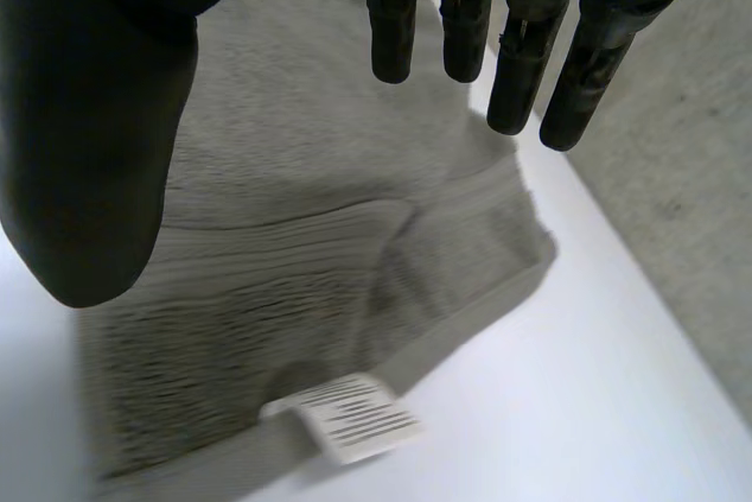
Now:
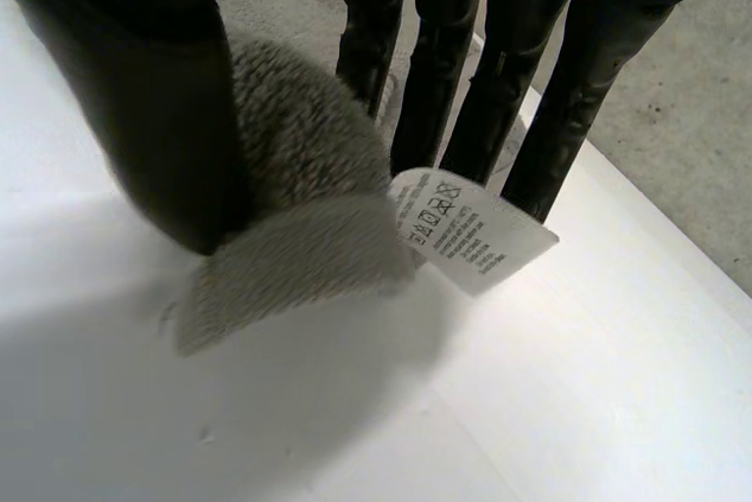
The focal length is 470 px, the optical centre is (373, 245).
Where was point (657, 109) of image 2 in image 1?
[677, 207]
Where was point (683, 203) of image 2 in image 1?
[683, 298]
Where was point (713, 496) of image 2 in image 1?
out of view
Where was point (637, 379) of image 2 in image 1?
[581, 487]
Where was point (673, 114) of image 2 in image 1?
[690, 216]
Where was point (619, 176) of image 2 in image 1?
[629, 261]
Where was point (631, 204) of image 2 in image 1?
[631, 295]
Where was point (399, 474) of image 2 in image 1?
out of view
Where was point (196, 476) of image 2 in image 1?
out of view
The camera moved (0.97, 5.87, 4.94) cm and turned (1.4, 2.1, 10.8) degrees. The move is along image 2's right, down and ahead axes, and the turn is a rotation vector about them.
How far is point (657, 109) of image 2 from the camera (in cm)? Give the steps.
Match in image 1: (677, 207)
Lens distortion: small
With the camera's turn undone = (677, 207) rotated by (-1.4, -2.1, -10.8) degrees = (641, 166)
Parallax in y = 166 − 109 = 57 px
Pixels from centre = 166 − 245 = -79 px
Depth = (focal length × move down − pixels from centre × move ahead) ÷ parallax = (470 × 5.87 − (-79) × 4.94) ÷ 57 = (2758.9 − (-390.26)) ÷ 57 = 3149.16 ÷ 57 = 55.2 cm
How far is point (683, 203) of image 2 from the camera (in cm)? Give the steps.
Match in image 1: (683, 298)
Lens distortion: small
With the camera's turn undone = (683, 298) rotated by (-1.4, -2.1, -10.8) degrees = (665, 252)
Parallax in y = 252 − 203 = 49 px
Pixels from centre = 252 − 245 = 7 px
Depth = (focal length × move down − pixels from centre × move ahead) ÷ parallax = (470 × 5.87 − 7 × 4.94) ÷ 49 = (2758.9 − 34.58) ÷ 49 = 2724.32 ÷ 49 = 55.6 cm
